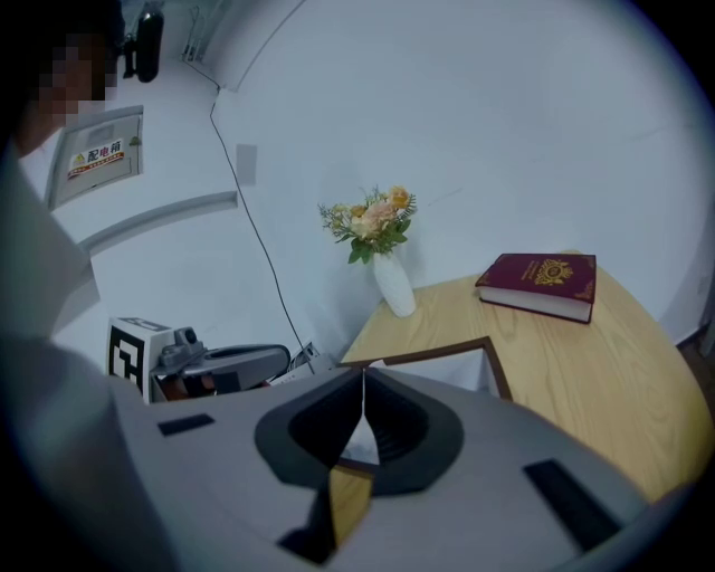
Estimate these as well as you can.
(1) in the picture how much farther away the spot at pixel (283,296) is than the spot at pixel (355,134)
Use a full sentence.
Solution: The additional distance from the camera to the spot at pixel (283,296), beyond the spot at pixel (355,134), is 36.4 centimeters.
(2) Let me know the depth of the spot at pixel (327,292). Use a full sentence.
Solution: The spot at pixel (327,292) sits 71.6 centimeters from the camera.
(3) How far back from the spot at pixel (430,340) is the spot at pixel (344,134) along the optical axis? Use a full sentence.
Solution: The extra depth of the spot at pixel (344,134) over the spot at pixel (430,340) is 10.8 centimeters.
